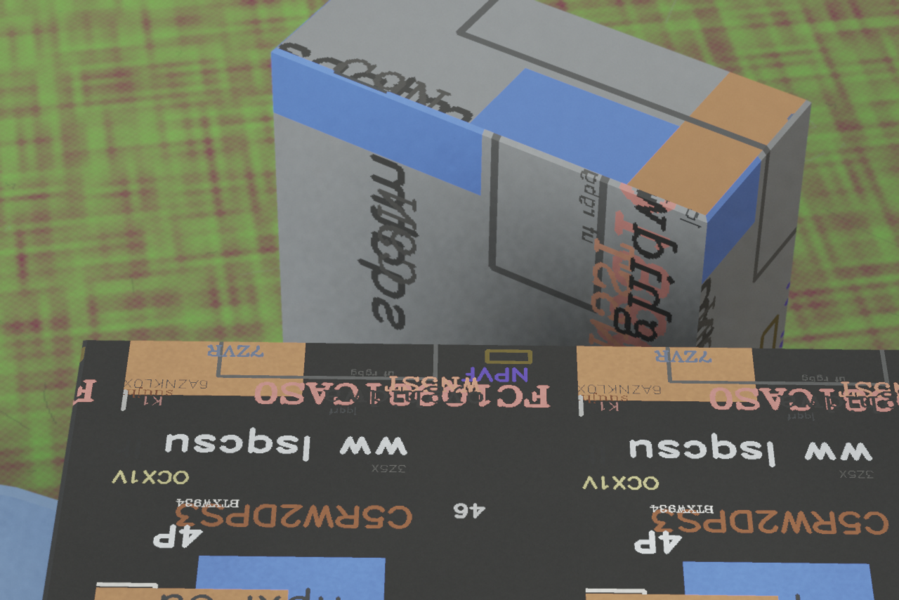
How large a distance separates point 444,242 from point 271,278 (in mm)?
223

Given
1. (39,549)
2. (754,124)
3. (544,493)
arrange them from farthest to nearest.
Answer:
(39,549), (754,124), (544,493)

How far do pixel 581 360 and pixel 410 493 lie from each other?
0.037m

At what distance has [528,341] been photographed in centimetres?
53.0

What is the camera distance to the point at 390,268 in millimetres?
540

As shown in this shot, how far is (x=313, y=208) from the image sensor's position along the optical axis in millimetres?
542

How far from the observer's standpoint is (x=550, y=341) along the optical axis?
0.527m

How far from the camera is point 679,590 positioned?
377 mm

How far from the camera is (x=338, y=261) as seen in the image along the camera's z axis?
54.7 centimetres

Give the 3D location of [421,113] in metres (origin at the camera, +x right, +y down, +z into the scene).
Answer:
(-0.005, -0.034, 0.510)

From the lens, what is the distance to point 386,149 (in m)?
0.521

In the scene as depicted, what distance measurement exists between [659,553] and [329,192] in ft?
0.567

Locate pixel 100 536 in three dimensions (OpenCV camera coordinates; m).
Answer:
(-0.048, 0.032, 0.383)

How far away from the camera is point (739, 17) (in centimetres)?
83.5

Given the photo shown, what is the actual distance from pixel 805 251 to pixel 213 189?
0.163 meters

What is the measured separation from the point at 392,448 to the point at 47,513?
0.249 metres

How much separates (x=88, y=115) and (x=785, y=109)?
0.331 metres

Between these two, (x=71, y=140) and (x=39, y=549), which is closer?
(x=39, y=549)

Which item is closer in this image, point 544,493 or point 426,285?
point 544,493

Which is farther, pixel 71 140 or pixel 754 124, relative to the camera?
pixel 71 140

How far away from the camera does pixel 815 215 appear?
76.7 cm

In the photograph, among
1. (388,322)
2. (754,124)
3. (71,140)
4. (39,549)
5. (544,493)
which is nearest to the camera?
(544,493)

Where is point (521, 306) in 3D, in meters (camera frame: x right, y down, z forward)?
(0.014, 0.001, 0.526)
